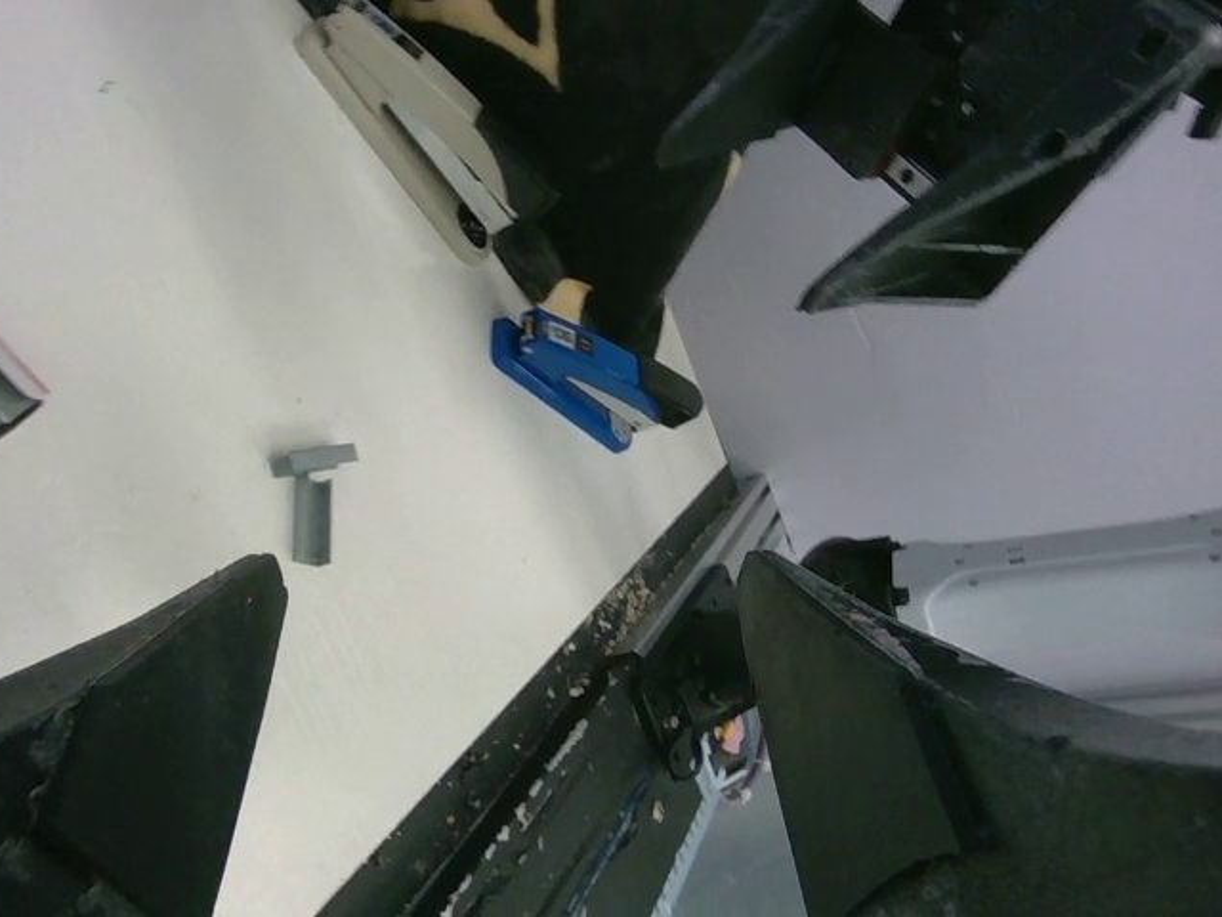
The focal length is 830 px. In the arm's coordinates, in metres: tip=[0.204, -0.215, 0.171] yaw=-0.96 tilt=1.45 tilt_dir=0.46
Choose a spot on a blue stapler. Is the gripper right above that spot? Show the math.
Blue stapler: pixel (604, 386)
Going straight down, the gripper lands at: (63, 695)
Gap right in the picture ≈ 0.258 m
Gap up in the picture ≈ 0.228 m
Picture right, in the arm's axes = (cos(yaw), sin(yaw)) = (cos(-0.96), sin(-0.96)) = (0.574, -0.819)
Picture up, in the arm's axes = (-sin(yaw), cos(yaw)) = (0.819, 0.574)
Move = gap right × picture right + gap up × picture up = 0.258 × (0.574, -0.819) + 0.228 × (0.819, 0.574) = (0.335, -0.080) m
Target = tip + move = (0.204, -0.215) + (0.335, -0.080) = (0.539, -0.295) m
Length of the move = √(0.335² + (-0.080)²) = 0.344 m
Lined up (within 0.02 m)? 0.344 ≥ 0.02, so no
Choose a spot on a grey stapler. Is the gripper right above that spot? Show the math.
Grey stapler: pixel (468, 180)
Going straight down, the gripper lands at: (63, 695)
Gap right in the picture ≈ 0.129 m
Gap up in the picture ≈ 0.296 m
Picture right, in the arm's axes = (cos(yaw), sin(yaw)) = (cos(-0.96), sin(-0.96)) = (0.574, -0.819)
Picture up, in the arm's axes = (-sin(yaw), cos(yaw)) = (0.819, 0.574)
Move = gap right × picture right + gap up × picture up = 0.129 × (0.574, -0.819) + 0.296 × (0.819, 0.574) = (0.316, 0.064) m
Target = tip + move = (0.204, -0.215) + (0.316, 0.064) = (0.520, -0.151) m
Length of the move = √(0.316² + 0.064²) = 0.322 m
Lined up (within 0.02 m)? 0.322 ≥ 0.02, so no
